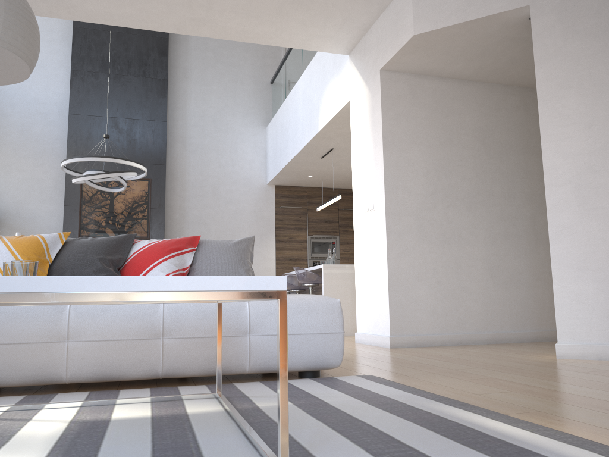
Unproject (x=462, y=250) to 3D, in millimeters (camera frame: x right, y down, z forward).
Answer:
(1443, 198, 4820)

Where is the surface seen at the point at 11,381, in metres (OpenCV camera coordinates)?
(-1.27, 0.66, 2.29)

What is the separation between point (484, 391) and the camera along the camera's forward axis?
2260mm

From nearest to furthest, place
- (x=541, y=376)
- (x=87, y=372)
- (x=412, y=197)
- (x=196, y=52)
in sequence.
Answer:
(x=87, y=372)
(x=541, y=376)
(x=412, y=197)
(x=196, y=52)

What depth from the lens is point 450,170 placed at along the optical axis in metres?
4.90

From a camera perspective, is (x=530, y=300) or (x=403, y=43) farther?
(x=530, y=300)

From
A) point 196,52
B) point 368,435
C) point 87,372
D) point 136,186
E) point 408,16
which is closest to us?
point 368,435

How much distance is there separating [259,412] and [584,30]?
3391 mm

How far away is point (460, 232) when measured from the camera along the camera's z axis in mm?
4837

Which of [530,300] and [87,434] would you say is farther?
[530,300]

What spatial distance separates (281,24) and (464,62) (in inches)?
68.3

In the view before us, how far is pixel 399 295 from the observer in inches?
180

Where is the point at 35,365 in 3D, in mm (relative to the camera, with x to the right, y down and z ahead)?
(-1178, 598, 2309)

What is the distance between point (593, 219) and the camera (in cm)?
346

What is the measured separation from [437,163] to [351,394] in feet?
10.4

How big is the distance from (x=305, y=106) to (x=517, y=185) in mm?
3130

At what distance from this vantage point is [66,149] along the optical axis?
27.0 feet

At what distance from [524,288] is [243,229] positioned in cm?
527

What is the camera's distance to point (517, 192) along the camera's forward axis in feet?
16.7

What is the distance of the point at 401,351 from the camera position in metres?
4.18

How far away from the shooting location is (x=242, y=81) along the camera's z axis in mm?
9537

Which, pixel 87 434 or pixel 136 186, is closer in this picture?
pixel 87 434

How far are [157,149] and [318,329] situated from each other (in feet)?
21.9
